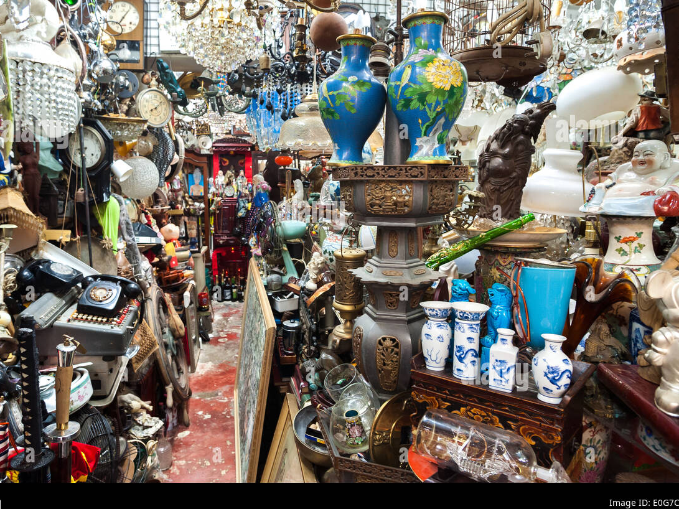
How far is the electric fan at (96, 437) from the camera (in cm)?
194.6
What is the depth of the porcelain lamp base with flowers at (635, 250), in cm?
133.6
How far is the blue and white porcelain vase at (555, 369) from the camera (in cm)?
97.1
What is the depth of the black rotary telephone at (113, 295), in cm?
243.9
